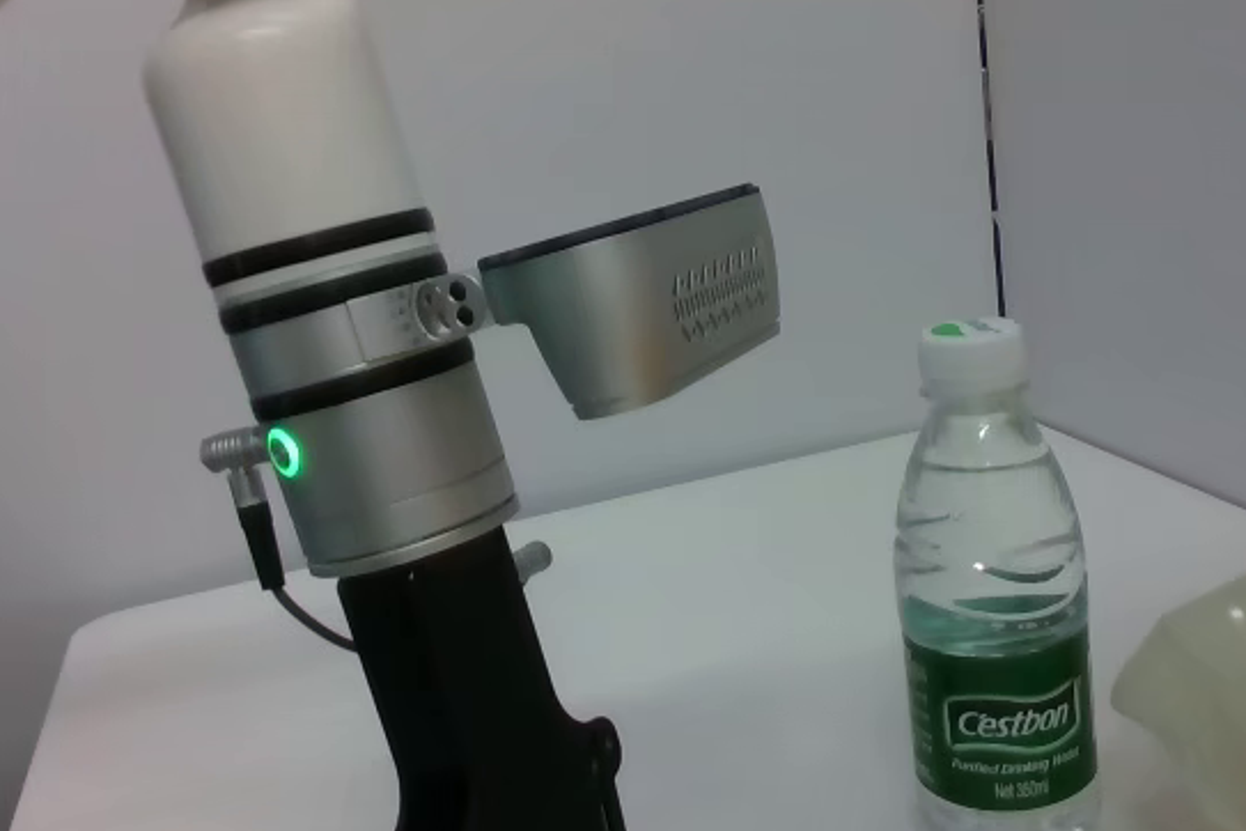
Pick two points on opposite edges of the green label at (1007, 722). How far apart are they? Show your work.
True size: about 5.5 cm
Opposite edges: (915, 728), (1091, 717)
Size in the image = sqrt((1091 - 915)^2 + (728 - 717)^2) = 176 px
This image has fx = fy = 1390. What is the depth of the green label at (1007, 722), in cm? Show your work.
Distance = focal length * true size / size in the image = 1390 * 5.5 / 176 = 43.4 cm
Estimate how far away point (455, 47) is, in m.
0.801
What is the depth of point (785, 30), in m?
0.853
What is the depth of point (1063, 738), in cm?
43.5
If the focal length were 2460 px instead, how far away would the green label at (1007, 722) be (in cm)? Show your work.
Distance = focal length * true size / size in the image = 2460 * 5.5 / 176 = 76.9 cm
